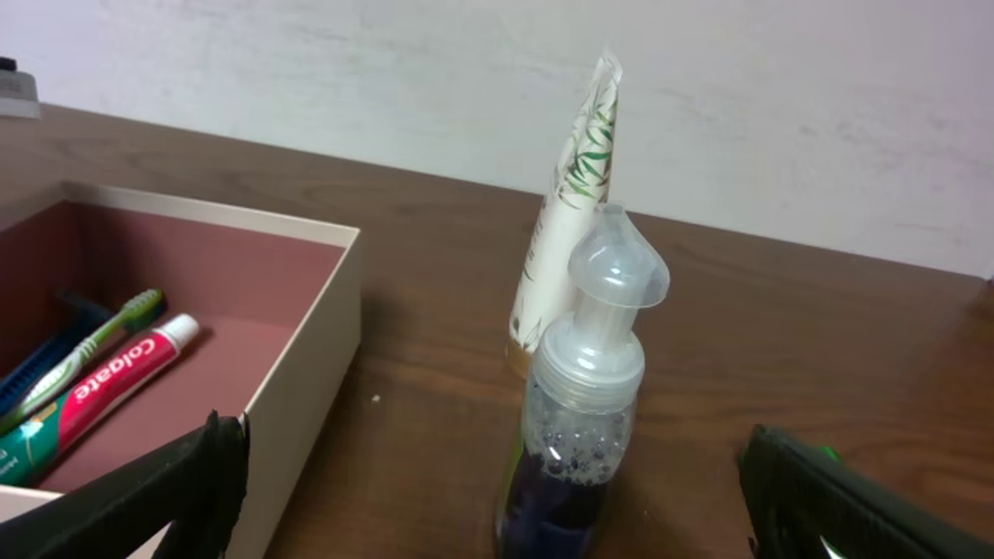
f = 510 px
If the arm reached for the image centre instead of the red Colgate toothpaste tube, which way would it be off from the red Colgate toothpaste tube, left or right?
Right

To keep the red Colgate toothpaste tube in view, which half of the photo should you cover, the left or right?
Right

